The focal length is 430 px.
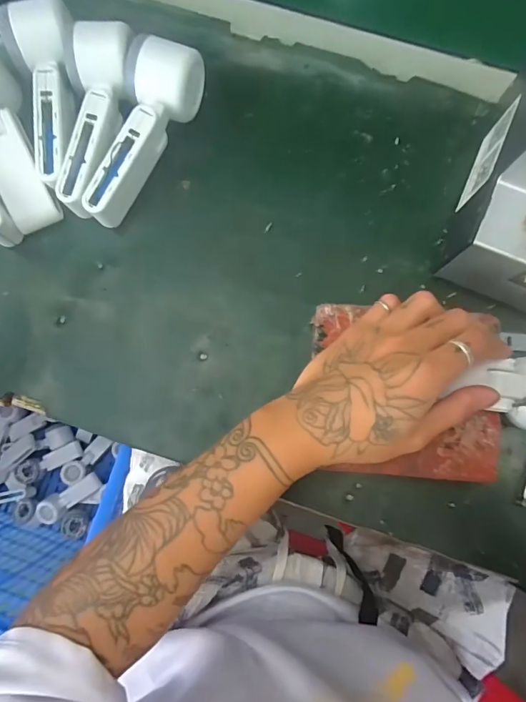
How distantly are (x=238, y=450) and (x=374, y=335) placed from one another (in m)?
0.12

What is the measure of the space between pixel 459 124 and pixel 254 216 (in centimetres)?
21.0

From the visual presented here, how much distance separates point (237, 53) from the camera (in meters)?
0.41

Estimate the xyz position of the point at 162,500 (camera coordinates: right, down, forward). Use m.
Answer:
(-0.069, 0.102, 0.296)

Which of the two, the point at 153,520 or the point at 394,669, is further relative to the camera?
the point at 394,669

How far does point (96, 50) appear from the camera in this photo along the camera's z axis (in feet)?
1.21

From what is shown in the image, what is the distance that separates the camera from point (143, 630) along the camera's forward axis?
0.28 m

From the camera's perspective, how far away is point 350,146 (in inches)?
16.17

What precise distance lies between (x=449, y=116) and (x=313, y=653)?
1.637ft

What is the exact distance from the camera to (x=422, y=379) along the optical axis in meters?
0.27

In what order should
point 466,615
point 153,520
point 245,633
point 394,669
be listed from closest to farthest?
point 153,520, point 394,669, point 245,633, point 466,615

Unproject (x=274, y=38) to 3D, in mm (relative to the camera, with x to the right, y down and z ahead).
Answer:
(11, -295, 409)

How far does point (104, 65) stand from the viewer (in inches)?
14.74

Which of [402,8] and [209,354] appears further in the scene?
[402,8]

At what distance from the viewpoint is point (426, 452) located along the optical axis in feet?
1.08

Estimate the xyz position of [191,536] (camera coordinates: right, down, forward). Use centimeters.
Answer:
(-4.6, 12.0, 28.1)

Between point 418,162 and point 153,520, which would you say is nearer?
point 153,520

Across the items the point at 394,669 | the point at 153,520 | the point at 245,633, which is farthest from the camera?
the point at 245,633

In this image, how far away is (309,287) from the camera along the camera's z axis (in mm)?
388

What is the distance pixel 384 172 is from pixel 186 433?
0.30m

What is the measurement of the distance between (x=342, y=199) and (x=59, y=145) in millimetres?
252

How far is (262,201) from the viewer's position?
404 millimetres

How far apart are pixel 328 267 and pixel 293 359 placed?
0.09 m
